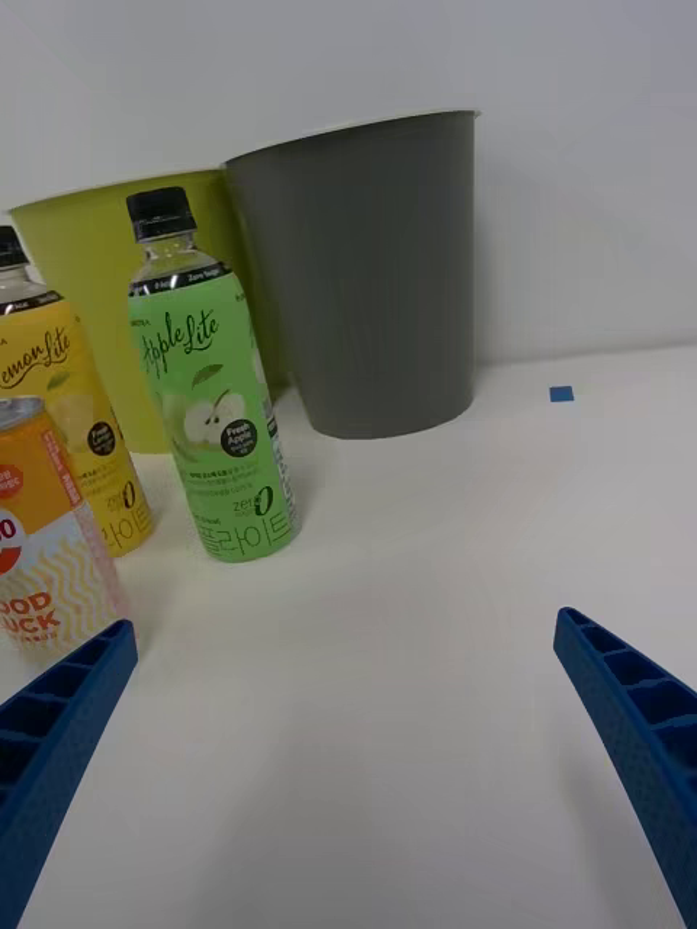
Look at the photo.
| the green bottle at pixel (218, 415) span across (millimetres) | 61 |
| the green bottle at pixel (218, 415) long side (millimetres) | 199 |
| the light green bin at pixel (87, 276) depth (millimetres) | 459 |
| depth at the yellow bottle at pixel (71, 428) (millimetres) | 337 |
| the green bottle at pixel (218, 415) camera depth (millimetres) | 303 |
